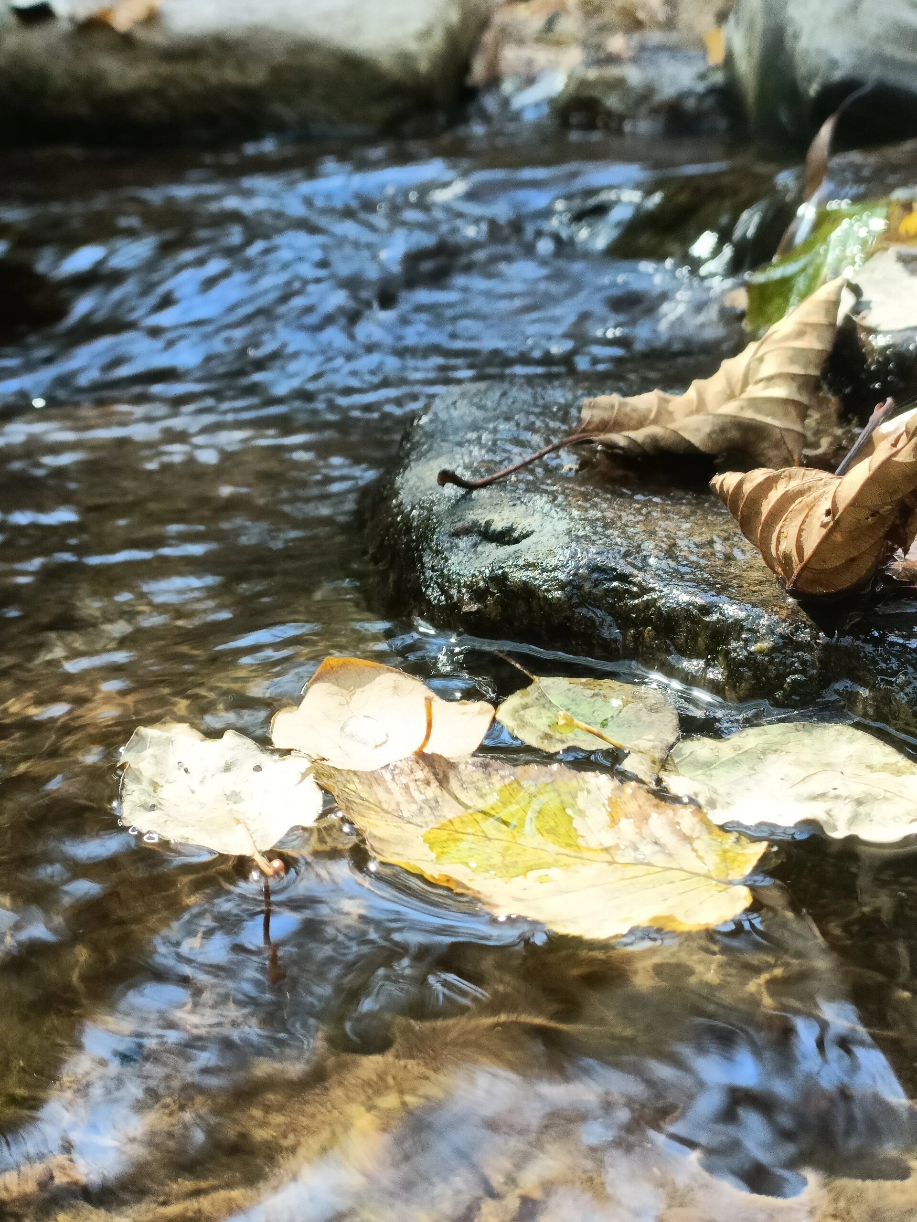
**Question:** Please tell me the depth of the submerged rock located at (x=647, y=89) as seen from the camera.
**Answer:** The depth is 45.8in.

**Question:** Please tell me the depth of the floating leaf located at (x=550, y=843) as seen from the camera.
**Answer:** The depth is 11.1in.

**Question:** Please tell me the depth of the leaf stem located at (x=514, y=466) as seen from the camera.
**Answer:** The depth is 15.6in.

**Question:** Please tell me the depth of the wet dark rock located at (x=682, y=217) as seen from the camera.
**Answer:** The depth is 30.7in.

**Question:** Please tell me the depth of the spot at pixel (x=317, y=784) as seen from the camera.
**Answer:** The depth is 12.0in.

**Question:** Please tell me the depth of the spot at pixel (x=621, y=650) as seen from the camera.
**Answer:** The depth is 13.7in.

